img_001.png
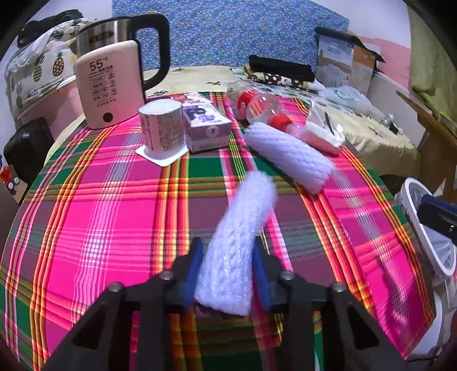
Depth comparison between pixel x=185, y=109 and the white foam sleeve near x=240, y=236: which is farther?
pixel x=185, y=109
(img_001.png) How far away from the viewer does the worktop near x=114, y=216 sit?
0.136 m
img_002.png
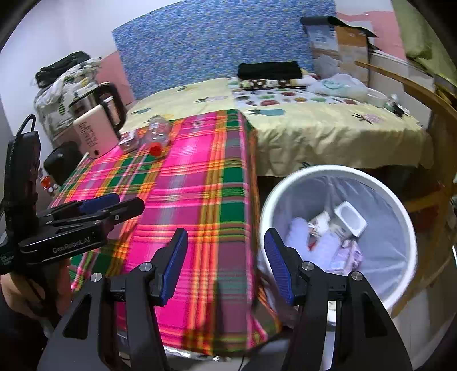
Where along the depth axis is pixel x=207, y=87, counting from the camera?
1.132 m
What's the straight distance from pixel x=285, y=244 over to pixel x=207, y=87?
1.235 m
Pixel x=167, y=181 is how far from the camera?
0.305 m
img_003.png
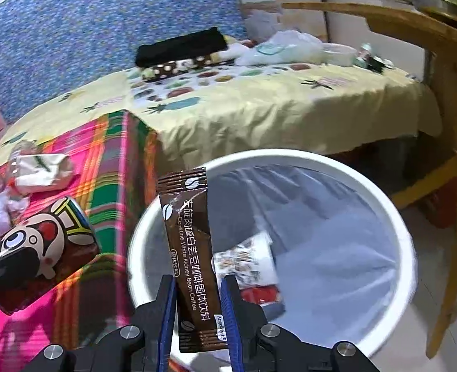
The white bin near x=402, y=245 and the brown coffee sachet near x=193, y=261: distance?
0.167 m
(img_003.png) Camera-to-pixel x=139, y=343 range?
0.063 m
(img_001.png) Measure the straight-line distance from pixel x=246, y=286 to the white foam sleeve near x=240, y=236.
0.030 m
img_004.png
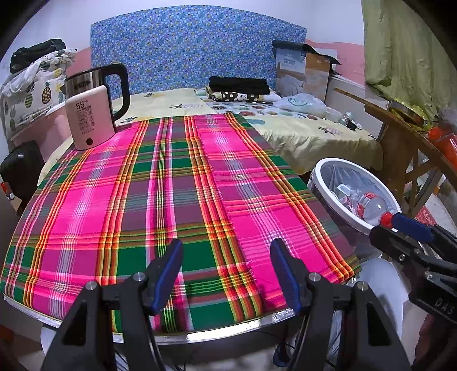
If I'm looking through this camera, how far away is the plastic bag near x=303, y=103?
0.983 m
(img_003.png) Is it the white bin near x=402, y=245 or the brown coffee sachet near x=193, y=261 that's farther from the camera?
the white bin
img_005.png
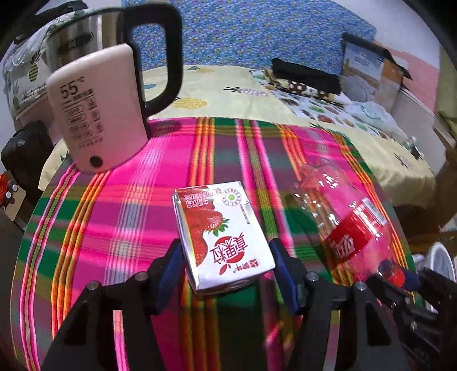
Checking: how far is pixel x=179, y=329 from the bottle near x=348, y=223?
0.156 m
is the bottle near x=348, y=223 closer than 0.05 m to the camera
no
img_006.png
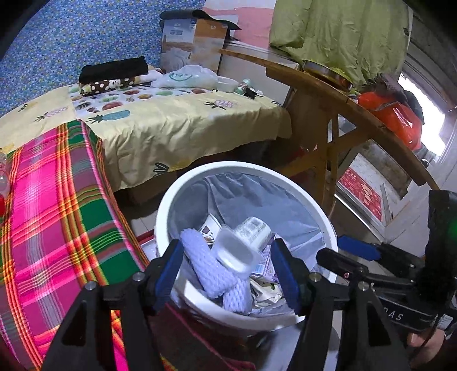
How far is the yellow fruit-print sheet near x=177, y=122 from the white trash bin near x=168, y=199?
0.439 m
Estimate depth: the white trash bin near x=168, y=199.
0.193 m
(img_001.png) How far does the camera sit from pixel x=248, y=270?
0.091 m
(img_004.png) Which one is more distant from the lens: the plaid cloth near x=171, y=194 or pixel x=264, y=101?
pixel x=264, y=101
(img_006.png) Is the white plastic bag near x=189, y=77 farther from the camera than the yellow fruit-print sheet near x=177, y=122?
yes
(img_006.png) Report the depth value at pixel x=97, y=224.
0.152 m
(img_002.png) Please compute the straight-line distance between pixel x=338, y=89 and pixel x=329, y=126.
0.452 m
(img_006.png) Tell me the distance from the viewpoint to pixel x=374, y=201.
1.441 m
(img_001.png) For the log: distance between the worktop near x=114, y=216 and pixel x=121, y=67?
0.259 m
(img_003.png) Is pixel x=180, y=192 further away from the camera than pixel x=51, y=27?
no
